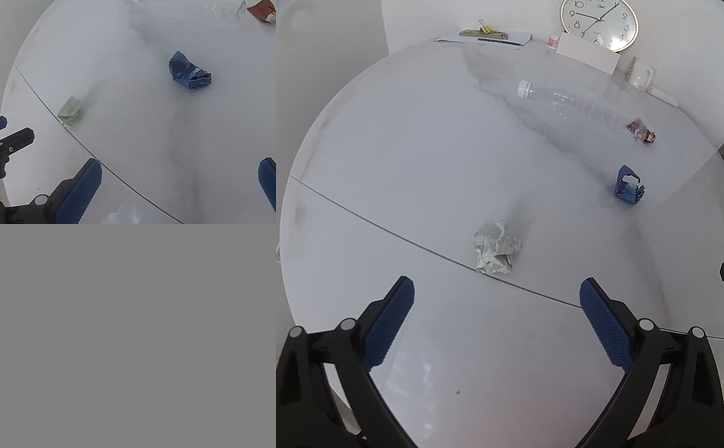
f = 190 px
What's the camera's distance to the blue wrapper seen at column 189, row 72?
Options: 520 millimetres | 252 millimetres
252 millimetres
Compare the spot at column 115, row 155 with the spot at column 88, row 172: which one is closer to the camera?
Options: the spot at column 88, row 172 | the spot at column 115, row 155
the spot at column 88, row 172
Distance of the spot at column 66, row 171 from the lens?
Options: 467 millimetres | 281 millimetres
281 millimetres
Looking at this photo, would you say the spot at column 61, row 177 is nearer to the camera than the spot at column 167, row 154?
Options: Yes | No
No
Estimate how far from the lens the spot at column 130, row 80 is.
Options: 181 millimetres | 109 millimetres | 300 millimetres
300 millimetres
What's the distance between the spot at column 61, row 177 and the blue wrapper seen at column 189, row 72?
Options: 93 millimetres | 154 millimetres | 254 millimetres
254 millimetres
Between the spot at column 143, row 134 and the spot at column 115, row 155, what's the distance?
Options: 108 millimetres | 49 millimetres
49 millimetres
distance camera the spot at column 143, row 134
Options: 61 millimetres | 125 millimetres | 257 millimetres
257 millimetres
